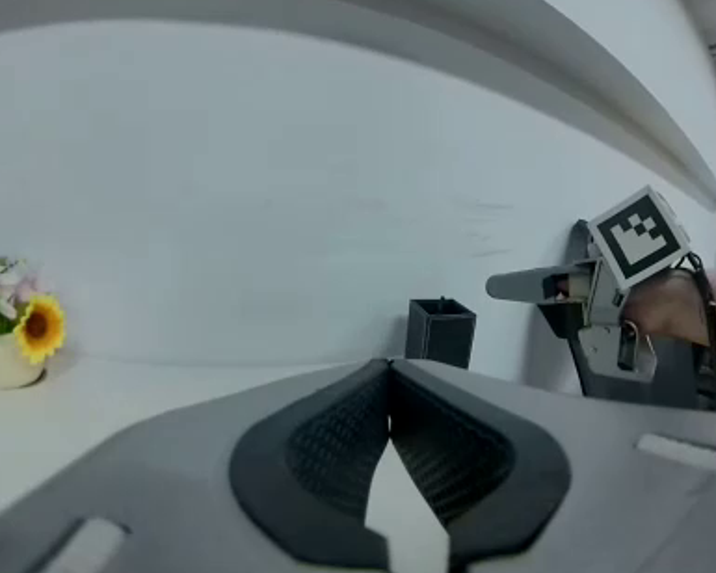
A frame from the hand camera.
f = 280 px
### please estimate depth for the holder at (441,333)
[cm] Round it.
43

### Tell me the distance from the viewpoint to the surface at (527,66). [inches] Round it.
19

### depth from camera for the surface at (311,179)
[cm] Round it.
43

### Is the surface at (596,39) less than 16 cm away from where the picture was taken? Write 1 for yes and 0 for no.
0

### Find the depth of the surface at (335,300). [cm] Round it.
49

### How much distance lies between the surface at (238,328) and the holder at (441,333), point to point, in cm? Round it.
33

